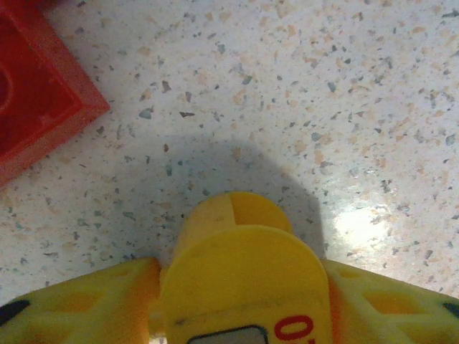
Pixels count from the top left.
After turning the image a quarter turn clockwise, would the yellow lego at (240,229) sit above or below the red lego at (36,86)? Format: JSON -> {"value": "below"}
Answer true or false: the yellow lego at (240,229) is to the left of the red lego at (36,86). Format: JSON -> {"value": "false"}
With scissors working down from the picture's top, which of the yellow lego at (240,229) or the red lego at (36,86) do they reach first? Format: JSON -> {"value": "the red lego"}
